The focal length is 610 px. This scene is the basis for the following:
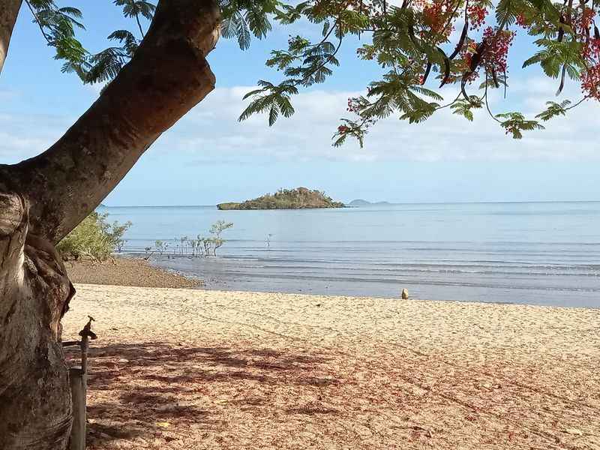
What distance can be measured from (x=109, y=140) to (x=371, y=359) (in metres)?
5.03

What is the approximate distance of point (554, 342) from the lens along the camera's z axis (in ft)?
31.0

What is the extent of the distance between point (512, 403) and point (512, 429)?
2.70 feet

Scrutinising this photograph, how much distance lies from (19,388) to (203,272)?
85.5 feet

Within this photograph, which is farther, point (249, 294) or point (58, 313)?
point (249, 294)

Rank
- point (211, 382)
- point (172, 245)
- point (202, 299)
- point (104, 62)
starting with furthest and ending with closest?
point (172, 245) > point (202, 299) > point (211, 382) > point (104, 62)

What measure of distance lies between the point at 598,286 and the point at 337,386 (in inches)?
782

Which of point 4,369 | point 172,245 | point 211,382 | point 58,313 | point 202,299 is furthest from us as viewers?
point 172,245

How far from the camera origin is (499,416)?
512cm

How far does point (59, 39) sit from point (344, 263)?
26524mm

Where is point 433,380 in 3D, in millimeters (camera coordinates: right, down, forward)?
(1393, 1620, 6340)

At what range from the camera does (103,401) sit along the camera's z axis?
16.7 feet

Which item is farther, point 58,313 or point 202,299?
point 202,299

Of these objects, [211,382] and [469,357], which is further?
[469,357]

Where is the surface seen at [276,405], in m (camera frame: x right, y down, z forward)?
(-0.20, 1.51, 5.11)

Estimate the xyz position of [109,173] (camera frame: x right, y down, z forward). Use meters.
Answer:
(-1.05, -0.28, 3.37)

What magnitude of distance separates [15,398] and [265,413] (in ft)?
8.46

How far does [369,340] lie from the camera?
30.4 ft

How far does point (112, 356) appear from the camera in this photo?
285 inches

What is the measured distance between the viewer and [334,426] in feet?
15.2

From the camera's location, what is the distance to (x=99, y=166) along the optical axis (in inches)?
131

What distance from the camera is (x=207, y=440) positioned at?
4.23 m

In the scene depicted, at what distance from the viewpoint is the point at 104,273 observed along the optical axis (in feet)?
79.9
